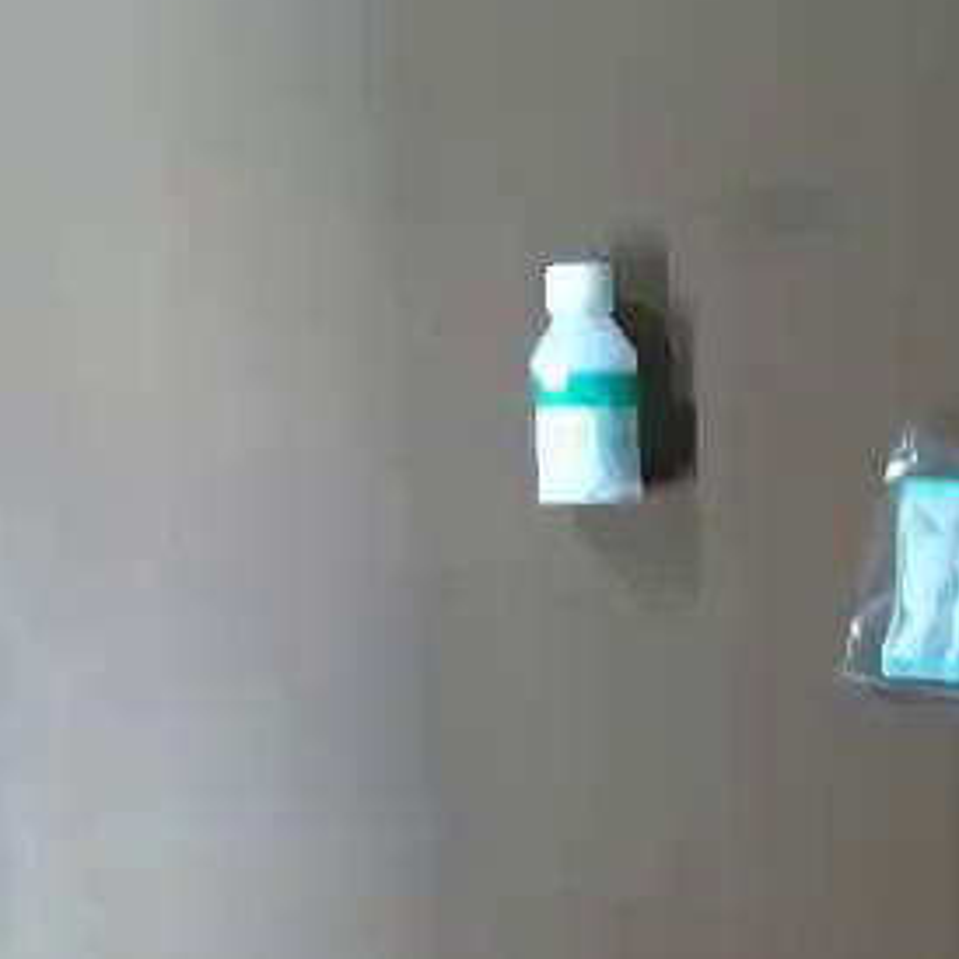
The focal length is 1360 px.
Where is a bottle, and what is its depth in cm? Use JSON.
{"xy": [582, 358], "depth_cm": 56.0}
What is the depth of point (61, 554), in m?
0.636
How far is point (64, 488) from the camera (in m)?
0.631
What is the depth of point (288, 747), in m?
0.642
